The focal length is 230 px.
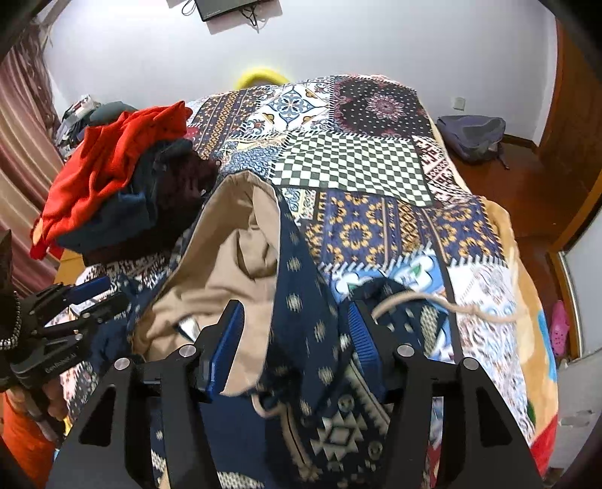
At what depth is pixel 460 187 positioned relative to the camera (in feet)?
1.095

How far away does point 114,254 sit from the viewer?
0.305m

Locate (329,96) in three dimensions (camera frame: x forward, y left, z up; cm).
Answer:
(49.5, -9.1, 39.3)

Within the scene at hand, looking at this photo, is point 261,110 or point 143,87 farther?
point 143,87

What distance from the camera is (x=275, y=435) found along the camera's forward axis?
14.0cm

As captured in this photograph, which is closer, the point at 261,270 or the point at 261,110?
the point at 261,270

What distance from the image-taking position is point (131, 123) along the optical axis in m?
0.207

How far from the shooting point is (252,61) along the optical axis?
3.220 ft

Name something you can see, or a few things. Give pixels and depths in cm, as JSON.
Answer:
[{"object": "patchwork quilt", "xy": [357, 161], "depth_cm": 39.2}, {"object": "tan drawstring", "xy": [452, 305], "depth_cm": 17.1}, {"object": "grey backpack", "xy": [473, 135], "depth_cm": 87.7}]

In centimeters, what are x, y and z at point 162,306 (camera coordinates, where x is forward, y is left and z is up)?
(22.9, 14.9, -6.5)

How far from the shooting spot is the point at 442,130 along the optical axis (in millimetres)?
1011

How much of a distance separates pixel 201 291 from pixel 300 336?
0.518ft

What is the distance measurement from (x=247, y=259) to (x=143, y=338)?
6.42 inches

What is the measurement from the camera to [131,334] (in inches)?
8.36

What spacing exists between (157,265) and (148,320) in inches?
4.91

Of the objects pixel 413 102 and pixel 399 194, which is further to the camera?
pixel 413 102

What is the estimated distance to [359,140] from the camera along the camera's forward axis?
43.4 centimetres

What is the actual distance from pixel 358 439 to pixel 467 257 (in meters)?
0.206
